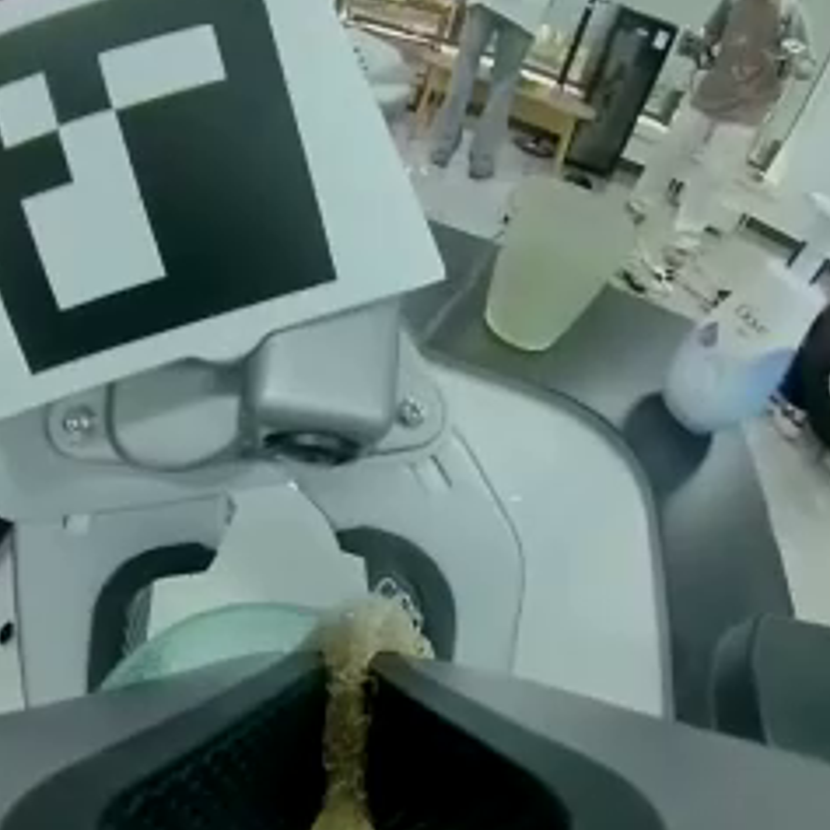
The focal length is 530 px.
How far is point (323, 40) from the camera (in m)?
0.09
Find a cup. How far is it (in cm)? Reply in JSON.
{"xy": [569, 232], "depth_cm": 30.2}
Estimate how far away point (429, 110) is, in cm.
297.3
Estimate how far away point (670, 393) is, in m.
0.33
